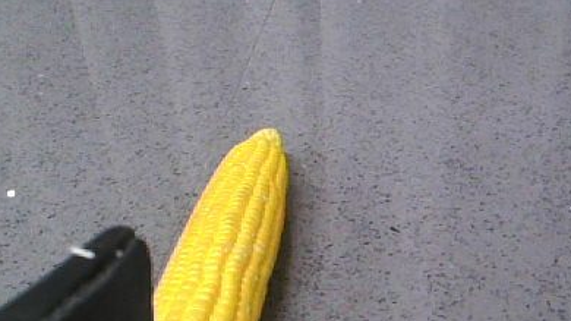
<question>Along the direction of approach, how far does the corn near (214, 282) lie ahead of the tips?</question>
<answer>0.161 metres.</answer>
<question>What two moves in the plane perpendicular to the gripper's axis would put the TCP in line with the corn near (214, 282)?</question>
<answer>Left: 0.068 metres, down: 0.121 metres.</answer>
